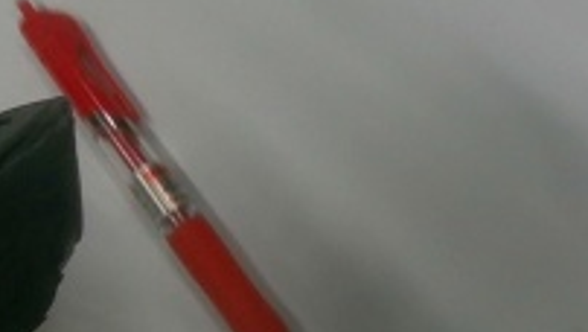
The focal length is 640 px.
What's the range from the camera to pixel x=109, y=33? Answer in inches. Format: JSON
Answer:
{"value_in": 8.0}
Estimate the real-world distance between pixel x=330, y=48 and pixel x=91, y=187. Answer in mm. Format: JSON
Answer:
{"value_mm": 83}
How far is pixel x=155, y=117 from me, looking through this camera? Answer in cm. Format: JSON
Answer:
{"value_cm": 19.1}
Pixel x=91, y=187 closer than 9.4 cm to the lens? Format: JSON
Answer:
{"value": false}
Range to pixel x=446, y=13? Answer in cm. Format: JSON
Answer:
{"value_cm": 19.9}
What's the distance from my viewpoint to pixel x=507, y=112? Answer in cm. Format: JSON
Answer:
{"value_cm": 18.6}
